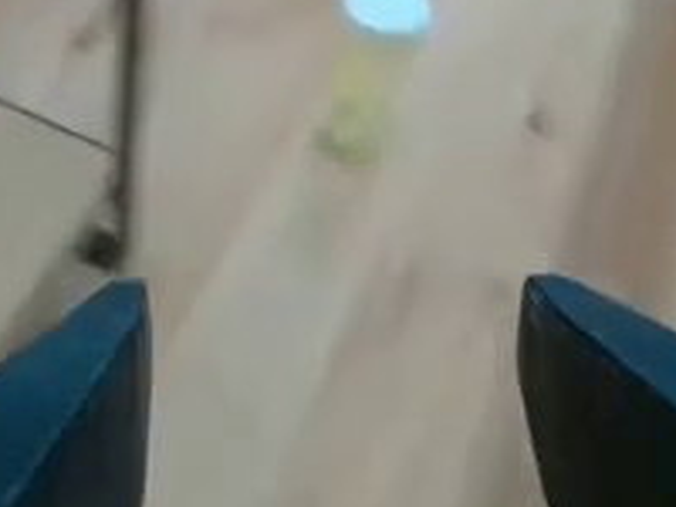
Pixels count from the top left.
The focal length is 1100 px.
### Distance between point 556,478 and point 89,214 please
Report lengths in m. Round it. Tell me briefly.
About 0.20 meters.

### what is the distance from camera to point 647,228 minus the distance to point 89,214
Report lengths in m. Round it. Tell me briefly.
Around 0.09 meters deeper.

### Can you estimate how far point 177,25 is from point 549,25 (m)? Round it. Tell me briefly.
Around 0.14 meters, point to point.

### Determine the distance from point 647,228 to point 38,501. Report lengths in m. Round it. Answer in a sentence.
It's about 0.33 meters.

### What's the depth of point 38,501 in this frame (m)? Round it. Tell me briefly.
Around 0.07 meters.

